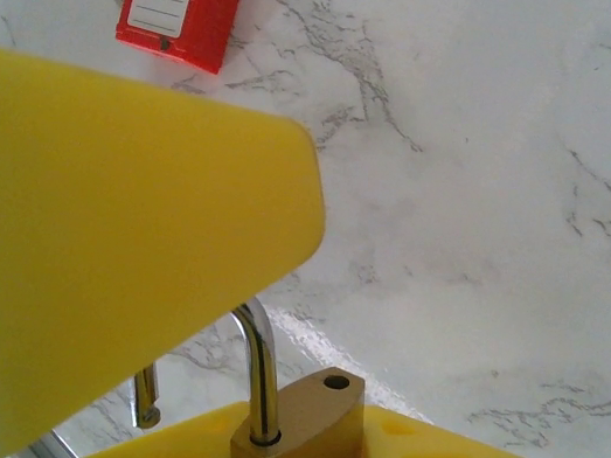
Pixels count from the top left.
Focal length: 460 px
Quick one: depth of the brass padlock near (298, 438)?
About 0.069 meters.
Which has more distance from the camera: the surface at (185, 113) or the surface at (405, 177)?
The more distant is the surface at (405, 177).
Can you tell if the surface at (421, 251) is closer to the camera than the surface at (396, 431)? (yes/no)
No.
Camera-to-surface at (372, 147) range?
That's 0.154 meters.
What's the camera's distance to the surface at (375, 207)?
Maybe 0.153 meters.
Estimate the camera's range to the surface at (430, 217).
I'd estimate 0.145 meters.
